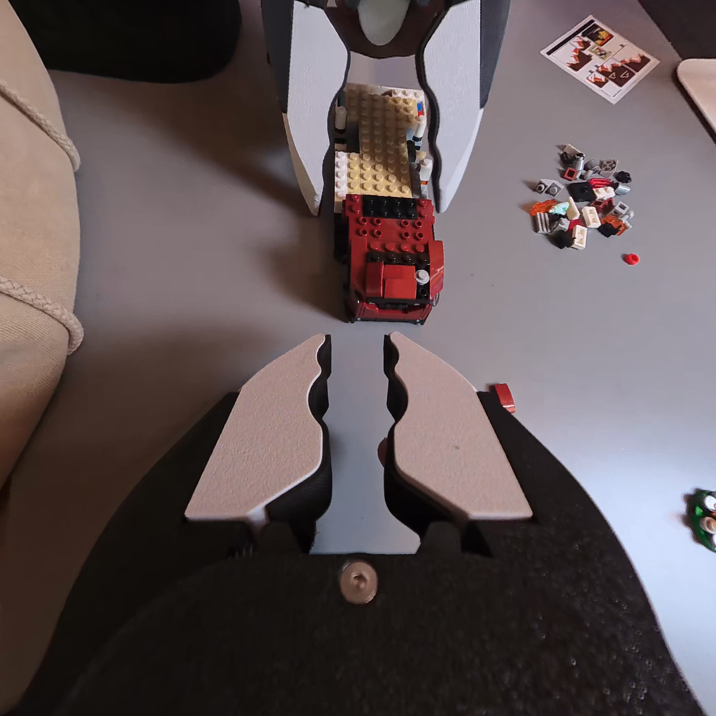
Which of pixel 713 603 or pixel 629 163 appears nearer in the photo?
pixel 713 603

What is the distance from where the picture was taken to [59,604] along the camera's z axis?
134mm

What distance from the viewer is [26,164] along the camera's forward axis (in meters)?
0.15

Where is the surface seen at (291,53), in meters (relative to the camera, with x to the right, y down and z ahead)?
(-0.031, -0.141, 0.149)

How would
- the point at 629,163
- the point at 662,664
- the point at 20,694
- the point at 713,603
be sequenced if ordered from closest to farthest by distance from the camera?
the point at 662,664
the point at 20,694
the point at 713,603
the point at 629,163

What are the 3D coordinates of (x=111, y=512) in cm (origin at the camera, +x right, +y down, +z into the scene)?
(-11.3, 7.1, 14.7)

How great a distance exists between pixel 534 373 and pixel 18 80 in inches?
12.15

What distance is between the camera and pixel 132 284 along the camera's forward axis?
0.600 feet

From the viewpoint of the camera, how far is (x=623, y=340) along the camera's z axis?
0.20 metres

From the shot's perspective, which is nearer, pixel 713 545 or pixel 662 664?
pixel 662 664

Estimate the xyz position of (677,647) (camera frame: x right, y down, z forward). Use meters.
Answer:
(0.153, 0.139, 0.153)

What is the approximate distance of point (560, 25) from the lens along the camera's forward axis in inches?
12.24

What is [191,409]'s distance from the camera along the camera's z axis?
0.17 meters

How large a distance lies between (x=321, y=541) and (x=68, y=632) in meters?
0.12

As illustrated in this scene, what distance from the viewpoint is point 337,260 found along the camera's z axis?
200mm

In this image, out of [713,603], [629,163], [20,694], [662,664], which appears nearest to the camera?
[662,664]

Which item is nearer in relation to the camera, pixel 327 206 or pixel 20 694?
pixel 20 694

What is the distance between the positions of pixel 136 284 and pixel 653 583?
318 millimetres

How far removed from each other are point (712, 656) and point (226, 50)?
47.1 cm

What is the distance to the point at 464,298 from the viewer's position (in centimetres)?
20.3

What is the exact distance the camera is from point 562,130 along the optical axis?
0.26m

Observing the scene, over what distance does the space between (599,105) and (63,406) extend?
449mm

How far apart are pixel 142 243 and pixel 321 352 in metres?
0.15
